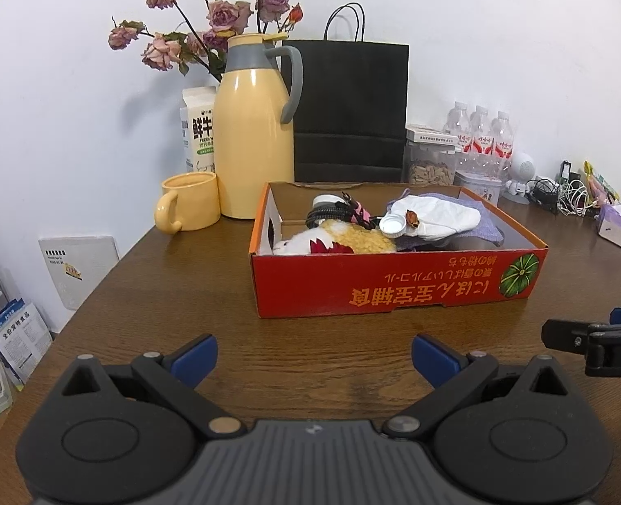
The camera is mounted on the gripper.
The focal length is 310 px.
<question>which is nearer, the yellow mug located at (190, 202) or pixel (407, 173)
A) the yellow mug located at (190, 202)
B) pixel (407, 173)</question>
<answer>A) the yellow mug located at (190, 202)</answer>
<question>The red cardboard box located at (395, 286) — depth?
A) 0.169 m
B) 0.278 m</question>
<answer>B) 0.278 m</answer>
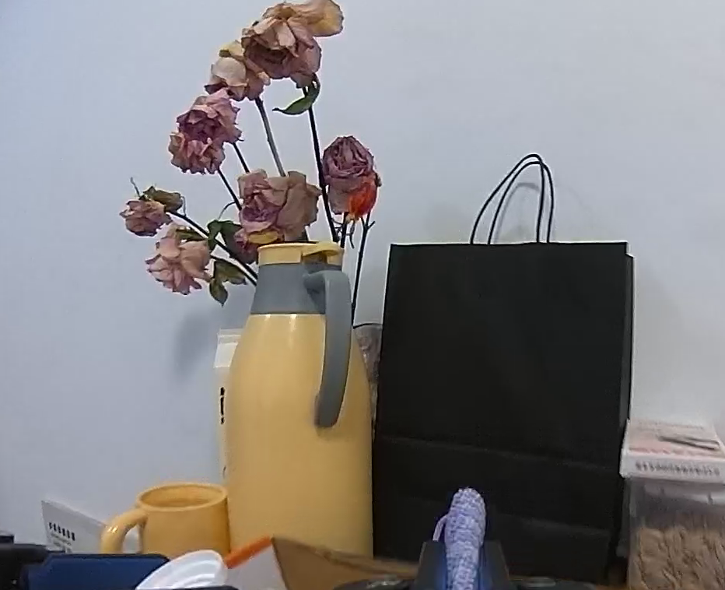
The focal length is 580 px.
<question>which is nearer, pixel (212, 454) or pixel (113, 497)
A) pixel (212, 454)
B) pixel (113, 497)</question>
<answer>A) pixel (212, 454)</answer>
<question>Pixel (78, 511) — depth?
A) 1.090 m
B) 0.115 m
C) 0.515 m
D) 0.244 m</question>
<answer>A) 1.090 m</answer>
